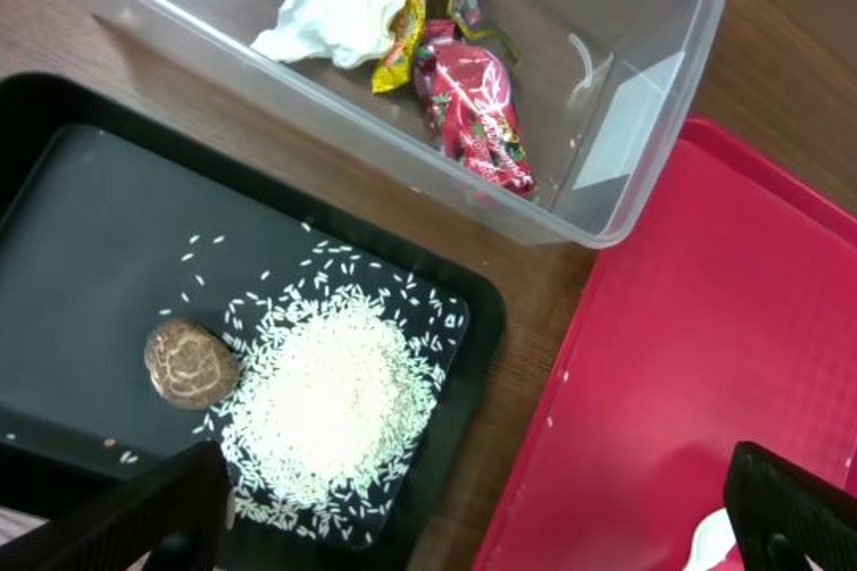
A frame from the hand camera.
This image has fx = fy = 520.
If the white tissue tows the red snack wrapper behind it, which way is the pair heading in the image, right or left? left
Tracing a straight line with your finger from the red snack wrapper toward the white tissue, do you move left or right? left
